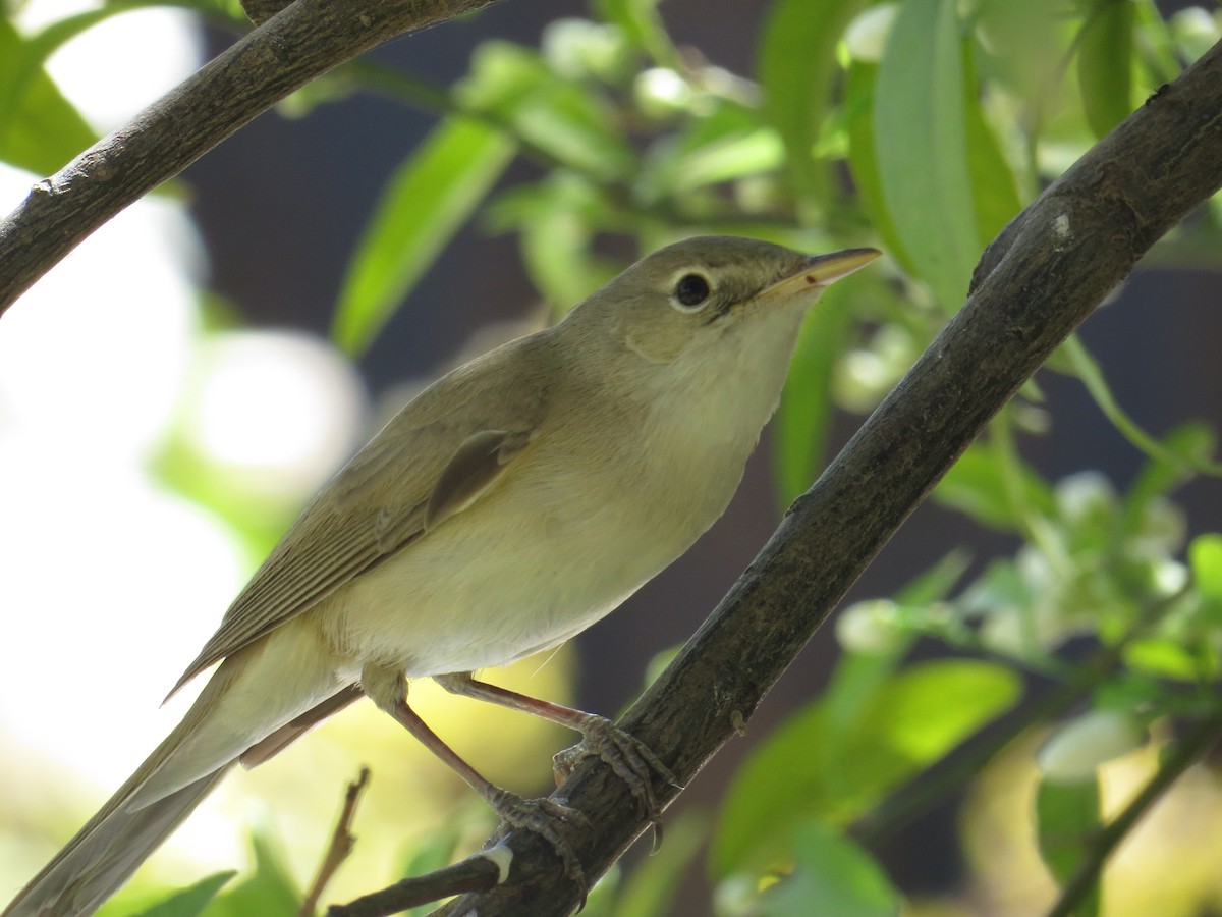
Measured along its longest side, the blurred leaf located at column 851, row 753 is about 5 cm.
